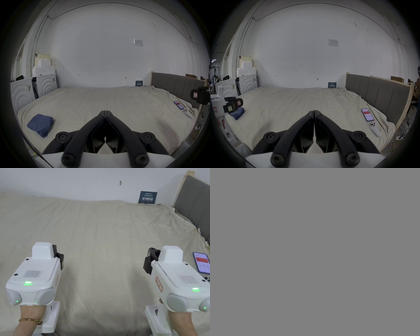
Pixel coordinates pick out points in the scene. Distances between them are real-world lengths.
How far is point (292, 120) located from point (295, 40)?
143.1 centimetres

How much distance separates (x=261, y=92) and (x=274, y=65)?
0.694 m

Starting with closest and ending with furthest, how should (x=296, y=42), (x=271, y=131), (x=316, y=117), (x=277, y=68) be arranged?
1. (x=316, y=117)
2. (x=271, y=131)
3. (x=296, y=42)
4. (x=277, y=68)

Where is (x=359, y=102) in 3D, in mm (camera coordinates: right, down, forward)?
(486, 198, 545)

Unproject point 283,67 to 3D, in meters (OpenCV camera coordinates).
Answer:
(-0.689, -0.362, 1.212)

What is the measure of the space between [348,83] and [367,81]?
52.6cm

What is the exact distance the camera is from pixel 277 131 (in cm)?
26.5

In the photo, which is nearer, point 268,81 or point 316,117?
point 316,117

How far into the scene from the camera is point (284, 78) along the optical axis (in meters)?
1.257

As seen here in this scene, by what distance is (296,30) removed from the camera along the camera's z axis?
1.026 meters

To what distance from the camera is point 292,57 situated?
116.8cm

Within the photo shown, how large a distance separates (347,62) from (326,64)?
47.9 centimetres

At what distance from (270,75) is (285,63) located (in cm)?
50.6

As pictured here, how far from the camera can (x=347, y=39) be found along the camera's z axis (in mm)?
1046

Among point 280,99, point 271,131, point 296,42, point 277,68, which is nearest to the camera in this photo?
point 271,131

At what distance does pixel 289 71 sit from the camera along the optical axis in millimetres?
1230

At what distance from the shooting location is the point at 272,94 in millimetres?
804

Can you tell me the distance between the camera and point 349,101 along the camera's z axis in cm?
60.6

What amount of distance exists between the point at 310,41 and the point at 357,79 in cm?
113.2

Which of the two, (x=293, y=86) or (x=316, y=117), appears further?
(x=293, y=86)

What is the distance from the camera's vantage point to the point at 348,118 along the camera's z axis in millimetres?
388

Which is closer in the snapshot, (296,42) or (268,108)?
(268,108)

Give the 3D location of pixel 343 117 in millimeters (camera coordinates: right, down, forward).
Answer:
(218, 254, 409)
